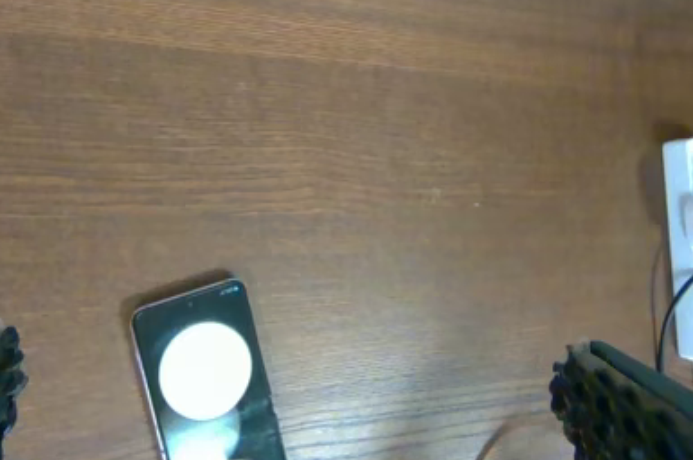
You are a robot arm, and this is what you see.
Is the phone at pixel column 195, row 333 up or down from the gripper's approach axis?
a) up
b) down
b) down
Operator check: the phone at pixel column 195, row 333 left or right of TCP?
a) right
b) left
b) left
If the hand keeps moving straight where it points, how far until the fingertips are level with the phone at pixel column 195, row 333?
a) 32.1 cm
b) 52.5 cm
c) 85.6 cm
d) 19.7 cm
d) 19.7 cm
